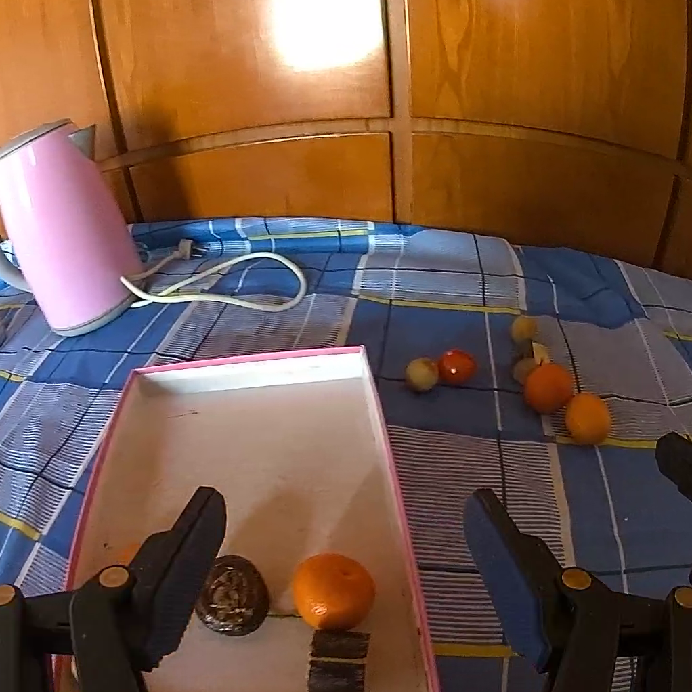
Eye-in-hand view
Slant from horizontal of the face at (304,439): 0°
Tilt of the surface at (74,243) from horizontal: 83°
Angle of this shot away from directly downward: 52°
